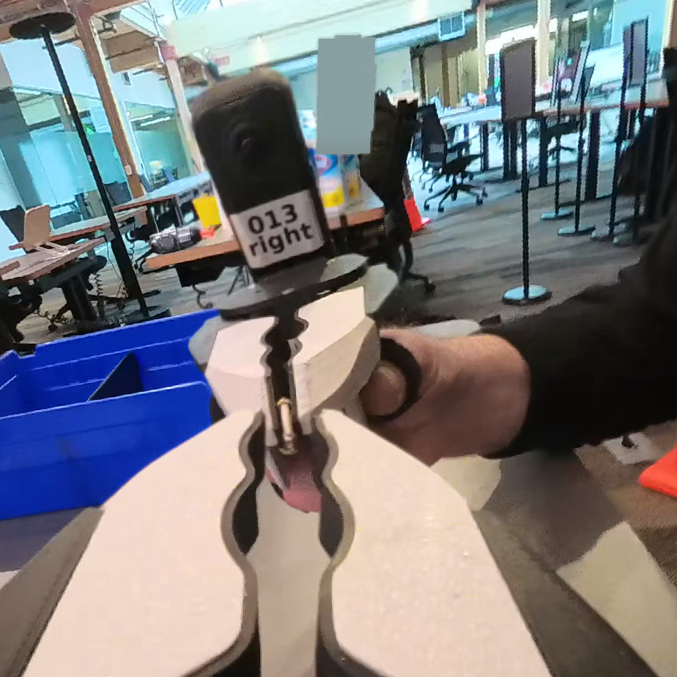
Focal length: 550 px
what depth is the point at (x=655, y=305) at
Along the camera's viewing axis, the point at (x=655, y=305) is 38.0cm out.
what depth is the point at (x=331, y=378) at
Along the camera's viewing axis, the point at (x=331, y=378) is 16.8cm out.
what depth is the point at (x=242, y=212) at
Along the camera's viewing axis, the point at (x=242, y=212) is 27.1cm out.
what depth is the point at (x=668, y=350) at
Along the camera's viewing axis, the point at (x=668, y=350) is 37.2cm out.
